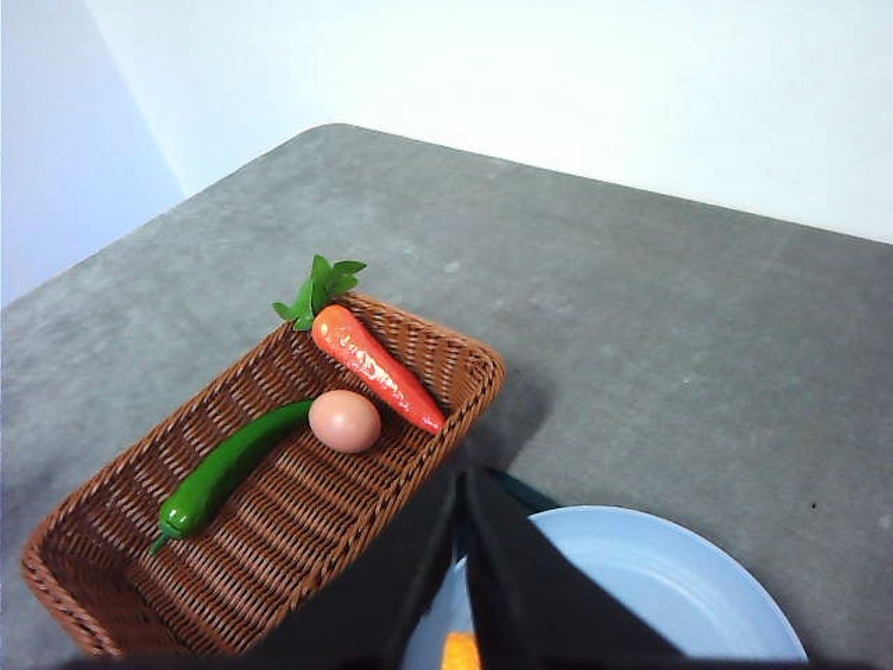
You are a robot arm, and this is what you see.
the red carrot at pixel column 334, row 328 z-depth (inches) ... 18.9
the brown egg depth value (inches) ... 17.3
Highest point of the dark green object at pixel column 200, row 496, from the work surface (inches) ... 1.8
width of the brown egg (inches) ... 2.1
